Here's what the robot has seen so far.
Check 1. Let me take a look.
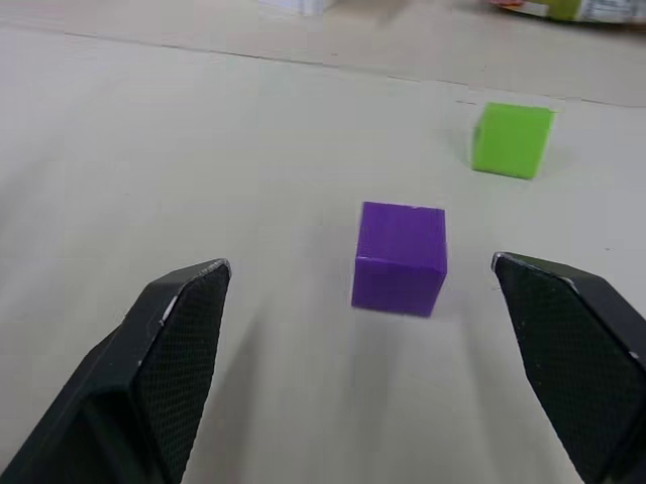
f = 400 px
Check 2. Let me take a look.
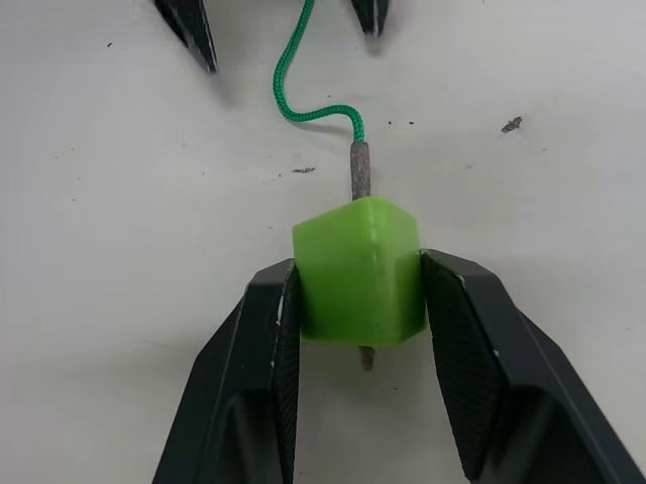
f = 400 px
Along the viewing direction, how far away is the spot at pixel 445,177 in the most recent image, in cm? It's roughly 10.6 centimetres from the lens.
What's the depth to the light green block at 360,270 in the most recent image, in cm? It's about 8.1 centimetres away.
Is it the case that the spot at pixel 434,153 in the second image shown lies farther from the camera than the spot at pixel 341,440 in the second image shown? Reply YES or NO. YES
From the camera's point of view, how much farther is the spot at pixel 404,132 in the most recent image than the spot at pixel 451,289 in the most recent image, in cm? The spot at pixel 404,132 in the most recent image sits 3.4 centimetres further back.
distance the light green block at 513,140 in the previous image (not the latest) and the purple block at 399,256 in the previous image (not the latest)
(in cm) I get 10.1 centimetres.
